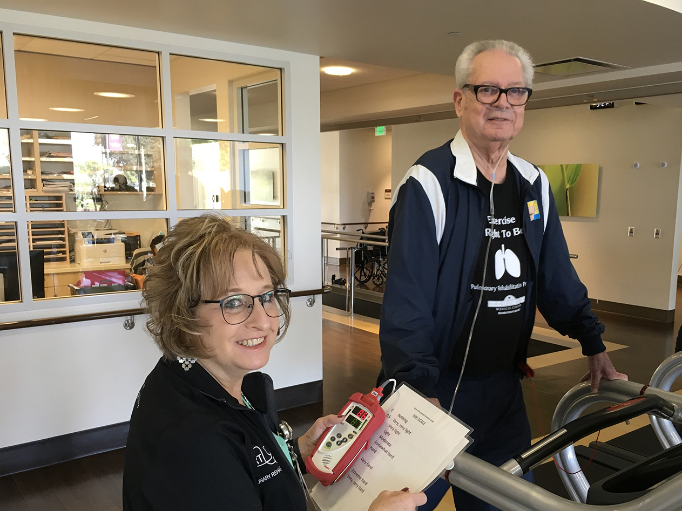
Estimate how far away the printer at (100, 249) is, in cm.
373.2
